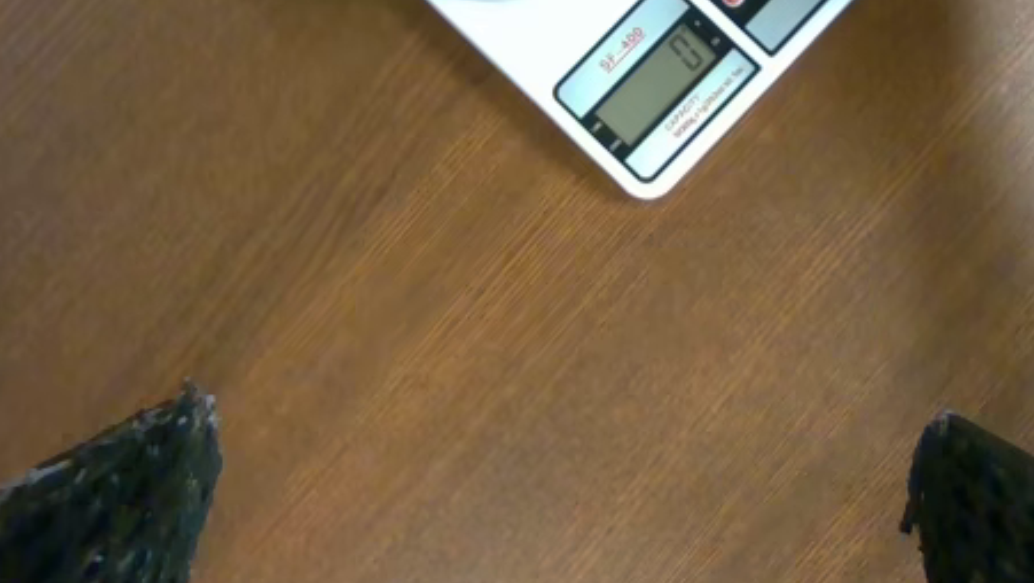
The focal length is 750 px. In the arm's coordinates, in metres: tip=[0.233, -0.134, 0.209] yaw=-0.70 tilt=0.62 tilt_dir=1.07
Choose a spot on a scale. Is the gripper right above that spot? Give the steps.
Scale: at (645, 12)
Spot straight below the gripper: (648, 347)
Error right in the image ≈ 0.000 m
Error up in the image ≈ 0.136 m
Image right, in the arm's axes = (cos(yaw), sin(yaw)) = (cos(-0.70), sin(-0.70)) = (0.765, -0.644)
Image up, in the arm's axes = (-sin(yaw), cos(yaw)) = (0.644, 0.765)
Move = error right · image right + error up · image up = 0.000 · (0.765, -0.644) + 0.136 · (0.644, 0.765) = (0.088, 0.104) m
New position = tip + move = (0.233, -0.134) + (0.088, 0.104) = (0.321, -0.030) m
Length of the move = √(0.088² + 0.104²) = 0.136 m
Lined up (within 0.02 m)? 0.136 ≥ 0.02, so no
